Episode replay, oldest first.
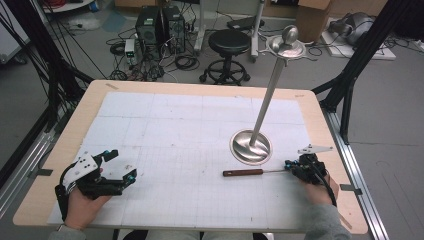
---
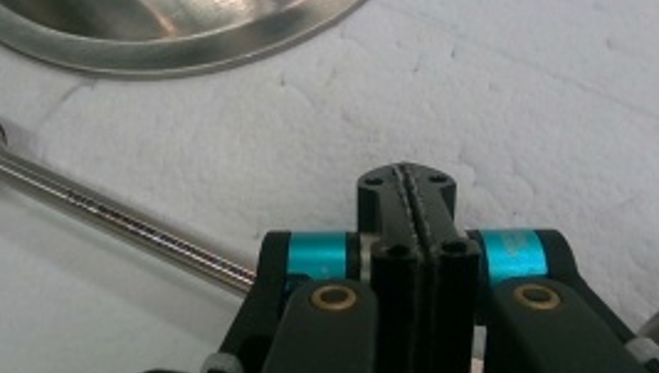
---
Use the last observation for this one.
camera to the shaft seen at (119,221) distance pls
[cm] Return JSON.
{"estimate_cm": 11.4}
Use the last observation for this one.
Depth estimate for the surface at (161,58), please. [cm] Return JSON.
{"estimate_cm": 12.8}
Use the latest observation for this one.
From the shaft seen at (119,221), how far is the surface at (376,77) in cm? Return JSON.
{"estimate_cm": 6.5}
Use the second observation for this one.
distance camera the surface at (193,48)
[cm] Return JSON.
{"estimate_cm": 12.8}
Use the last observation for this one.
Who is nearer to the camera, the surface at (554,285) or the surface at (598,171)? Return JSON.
{"estimate": "surface at (554,285)"}
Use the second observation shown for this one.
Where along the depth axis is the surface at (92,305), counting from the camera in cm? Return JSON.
{"estimate_cm": 10.8}
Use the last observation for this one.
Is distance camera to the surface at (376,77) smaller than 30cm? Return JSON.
{"estimate": true}
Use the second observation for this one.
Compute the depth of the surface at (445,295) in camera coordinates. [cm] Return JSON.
{"estimate_cm": 7.2}
